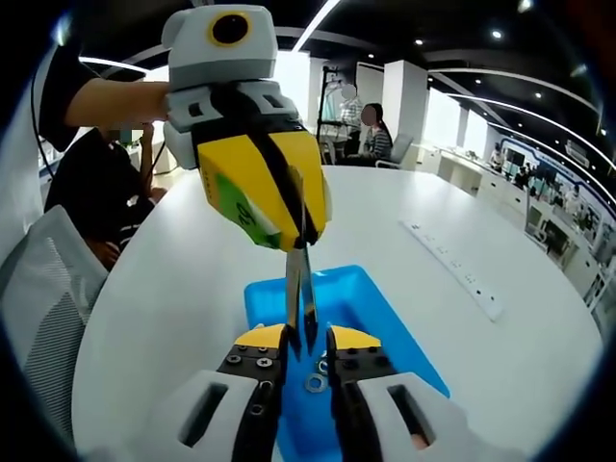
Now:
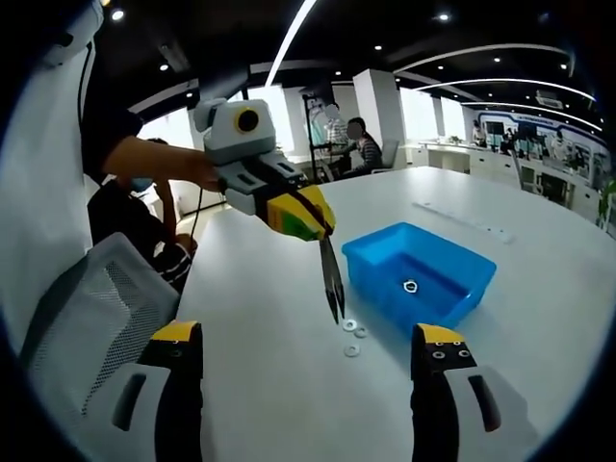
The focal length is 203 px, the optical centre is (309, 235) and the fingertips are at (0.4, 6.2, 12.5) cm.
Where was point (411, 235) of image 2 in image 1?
[361, 286]
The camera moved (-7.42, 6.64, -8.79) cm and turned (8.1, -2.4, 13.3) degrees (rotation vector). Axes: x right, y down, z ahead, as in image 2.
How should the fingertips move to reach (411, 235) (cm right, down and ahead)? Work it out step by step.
In image 1: (361, 286)
Lens distortion: small
Corrected for the turn = (361, 286) rotated by (-8.1, 2.4, -13.3) degrees = (387, 303)
Disparity in y = 303 − 235 = 68 px
Pixels from centre = 303 − 235 = 68 px
Depth = (focal length × move down − pixels from centre × move ahead) ÷ disparity = (203 × 6.64 − 68 × (-8.79)) ÷ 68 = (1347.92 − (-597.72)) ÷ 68 = 1945.64 ÷ 68 = 28.6 cm
Right of the camera ≈ 15.7 cm
Down from the camera ≈ 0.0 cm
From the fingertips = (right, down, depth) − fingertips = (15.7, 0.0, 28.6) − (0.4, 6.2, 12.5) = (15.3, -6.2, 16.1) cm
Would closing now pinch that exact spot? no
